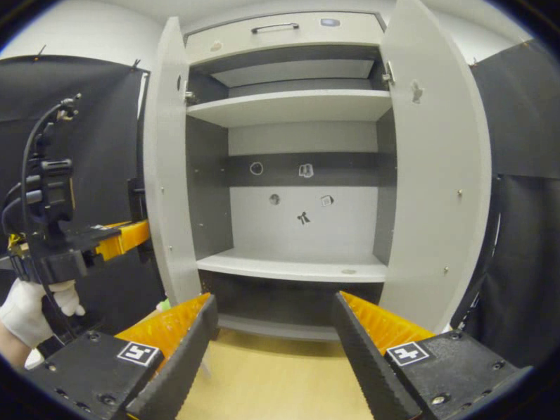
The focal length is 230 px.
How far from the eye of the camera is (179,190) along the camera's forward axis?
1.601 feet

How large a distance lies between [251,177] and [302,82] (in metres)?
0.433

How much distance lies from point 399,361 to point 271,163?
2.516 ft

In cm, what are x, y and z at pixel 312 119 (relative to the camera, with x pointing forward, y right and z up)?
(63.0, 10.1, 31.2)

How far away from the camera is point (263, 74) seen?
0.602m

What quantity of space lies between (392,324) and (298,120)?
683 millimetres

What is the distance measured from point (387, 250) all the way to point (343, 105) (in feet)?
1.436

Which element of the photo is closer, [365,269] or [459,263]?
[459,263]

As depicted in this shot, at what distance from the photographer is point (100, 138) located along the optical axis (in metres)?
0.789

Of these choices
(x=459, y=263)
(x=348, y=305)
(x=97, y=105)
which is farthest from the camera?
(x=97, y=105)

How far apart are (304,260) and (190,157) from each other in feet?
1.598

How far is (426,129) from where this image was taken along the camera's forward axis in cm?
24.1

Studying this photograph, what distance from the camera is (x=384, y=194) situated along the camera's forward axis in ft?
1.947

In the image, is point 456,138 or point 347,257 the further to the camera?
point 347,257

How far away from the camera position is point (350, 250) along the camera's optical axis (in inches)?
30.88

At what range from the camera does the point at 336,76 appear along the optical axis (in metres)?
0.602

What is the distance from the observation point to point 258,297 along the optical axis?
2.620ft

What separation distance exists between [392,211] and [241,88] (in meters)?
0.692

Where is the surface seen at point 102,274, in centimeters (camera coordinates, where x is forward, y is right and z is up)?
(85.9, -92.2, -37.9)

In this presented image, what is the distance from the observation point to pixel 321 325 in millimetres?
658

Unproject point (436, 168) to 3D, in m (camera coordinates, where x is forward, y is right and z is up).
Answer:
(0.229, 0.197, 0.059)

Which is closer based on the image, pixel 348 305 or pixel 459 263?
pixel 348 305

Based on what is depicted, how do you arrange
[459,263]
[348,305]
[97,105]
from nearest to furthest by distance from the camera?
[348,305] → [459,263] → [97,105]
